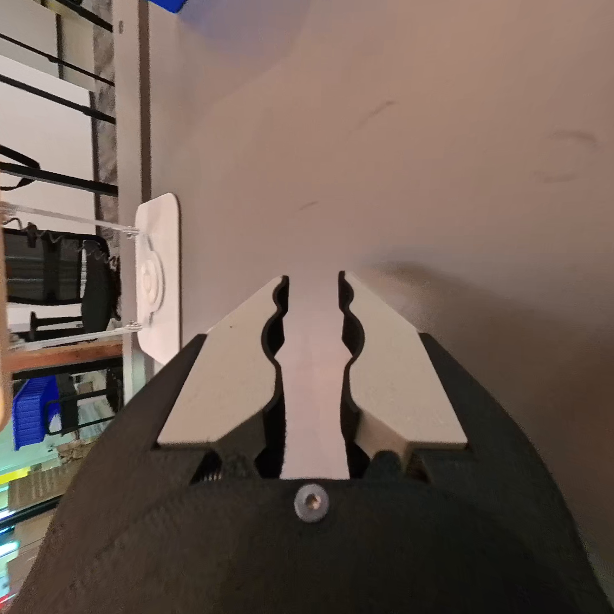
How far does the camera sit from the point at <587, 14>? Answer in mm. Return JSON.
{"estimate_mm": 94}
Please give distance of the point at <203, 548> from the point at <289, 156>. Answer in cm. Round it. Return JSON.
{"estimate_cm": 22}
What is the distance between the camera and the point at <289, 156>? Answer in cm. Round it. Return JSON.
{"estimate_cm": 20}
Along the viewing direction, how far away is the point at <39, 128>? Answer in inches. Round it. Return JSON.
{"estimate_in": 133}
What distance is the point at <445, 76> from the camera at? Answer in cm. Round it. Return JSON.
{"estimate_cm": 13}
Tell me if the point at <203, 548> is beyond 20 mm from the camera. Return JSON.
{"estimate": true}
